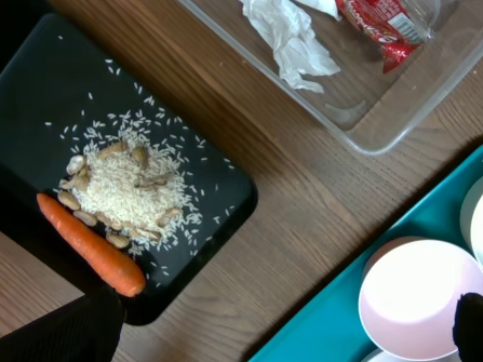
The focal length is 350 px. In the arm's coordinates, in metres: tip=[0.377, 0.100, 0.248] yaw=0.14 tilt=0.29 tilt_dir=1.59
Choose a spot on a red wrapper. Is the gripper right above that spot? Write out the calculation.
Red wrapper: pixel (371, 8)
Spot straight below the gripper: (279, 173)
Error right in the image: about 0.075 m
Error up in the image: about 0.146 m
Image right, in the arm's axes = (cos(yaw), sin(yaw)) = (cos(0.14), sin(0.14)) = (0.990, 0.140)
Image up, in the arm's axes = (-sin(yaw), cos(yaw)) = (-0.140, 0.990)
Move = error right * image right + error up * image up = 0.075 * (0.990, 0.140) + 0.146 * (-0.140, 0.990) = (0.054, 0.155) m
Target = tip + move = (0.377, 0.100) + (0.054, 0.155) = (0.431, 0.255) m
Distance to move = sqrt(0.054^2 + 0.155^2) = 0.164 m
Lined up (within 0.02 m)? 0.164 >= 0.02, so no
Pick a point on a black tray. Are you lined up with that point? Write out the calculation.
Black tray: pixel (25, 71)
Spot straight below the gripper: (279, 173)
Error right in the image: about -0.234 m
Error up in the image: about 0.093 m
Image right, in the arm's axes = (cos(yaw), sin(yaw)) = (cos(0.14), sin(0.14)) = (0.990, 0.140)
Image up, in the arm's axes = (-sin(yaw), cos(yaw)) = (-0.140, 0.990)
Move = error right * image right + error up * image up = -0.234 * (0.990, 0.140) + 0.093 * (-0.140, 0.990) = (-0.245, 0.059) m
Target = tip + move = (0.377, 0.100) + (-0.245, 0.059) = (0.132, 0.159) m
Distance to move = sqrt((-0.245)^2 + 0.059^2) = 0.252 m
Lined up (within 0.02 m)? 0.252 >= 0.02, so no
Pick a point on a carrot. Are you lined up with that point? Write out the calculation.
Carrot: pixel (111, 264)
Spot straight below the gripper: (279, 173)
Error right in the image: about -0.158 m
Error up in the image: about -0.084 m
Image right, in the arm's axes = (cos(yaw), sin(yaw)) = (cos(0.14), sin(0.14)) = (0.990, 0.140)
Image up, in the arm's axes = (-sin(yaw), cos(yaw)) = (-0.140, 0.990)
Move = error right * image right + error up * image up = -0.158 * (0.990, 0.140) + (-0.084) * (-0.140, 0.990) = (-0.145, -0.105) m
Target = tip + move = (0.377, 0.100) + (-0.145, -0.105) = (0.232, -0.005) m
Distance to move = sqrt((-0.145)^2 + (-0.105)^2) = 0.179 m
Lined up (within 0.02 m)? 0.179 >= 0.02, so no
